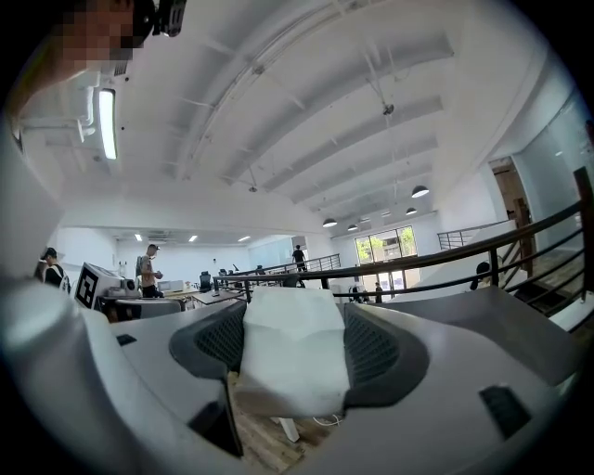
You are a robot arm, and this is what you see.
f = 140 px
Tell me which of the surface at (x=344, y=255) and the surface at (x=195, y=209) sits nearer to the lens.
Answer: The surface at (x=195, y=209) is closer to the camera.
Tell me which of the surface at (x=226, y=296) and the surface at (x=297, y=276) sits nearer to the lens.
Answer: The surface at (x=297, y=276) is closer to the camera.
Tell me which of the surface at (x=256, y=157) and the surface at (x=365, y=288) sits nearer to the lens.
Answer: The surface at (x=256, y=157) is closer to the camera.
Tell me the distance from the camera to the surface at (x=273, y=148). Answer in meters.
Answer: Approximately 3.12 m.
Please give distance of the surface at (x=365, y=288) from the surface at (x=256, y=157). Answer in meters.
Answer: Straight line: 8.41 m.
